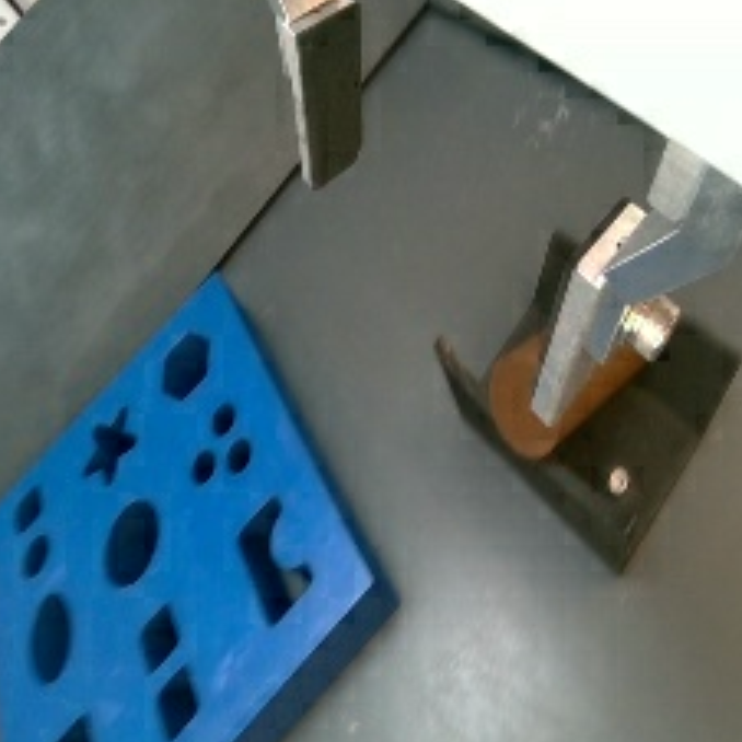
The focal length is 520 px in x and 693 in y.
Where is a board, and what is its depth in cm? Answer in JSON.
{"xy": [178, 549], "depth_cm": 31.8}
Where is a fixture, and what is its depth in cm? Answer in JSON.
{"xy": [622, 435], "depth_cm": 30.1}
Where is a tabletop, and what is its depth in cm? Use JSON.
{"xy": [444, 566], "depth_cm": 31.4}
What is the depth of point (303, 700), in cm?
29.7
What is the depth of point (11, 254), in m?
0.415
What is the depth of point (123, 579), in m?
0.337
